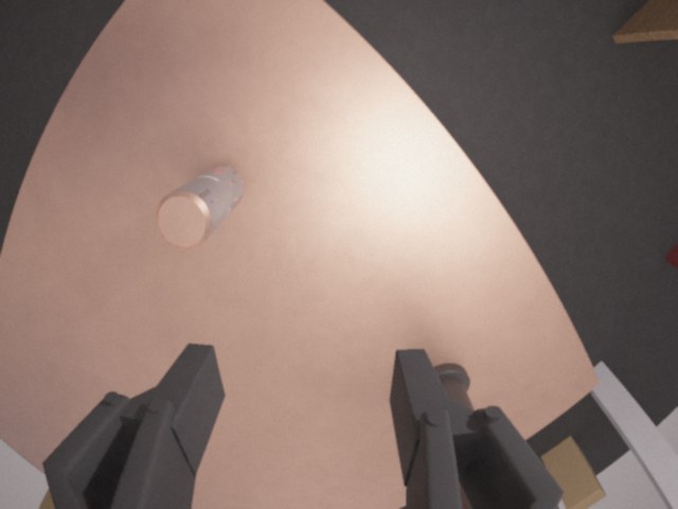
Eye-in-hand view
Please tell me the depth of the surface at (131,287) as seen from the camera. A rough figure will do.
0.44 m
Need to know the nearer one: the can seen at (199,207) or the surface at (665,52).
the can seen at (199,207)
Which one is more in the foreground, the surface at (6,435) or the surface at (623,122)?
the surface at (6,435)
How far off is the surface at (546,46) from whoever took this picture? A rough figure will do.
0.99 m
Find the distance between the can seen at (199,207) and the surface at (546,46). A rough figure will do.
1.41 m
What is the distance between the camera and the surface at (35,234)? A rough figure will do.
0.40 m
Work out how far the surface at (331,185) is from the camera's viewpoint. A rough figure will do.
0.39 m
Distance of the surface at (131,287) relative to the surface at (35,234)? A rough figure will do.
0.21 m
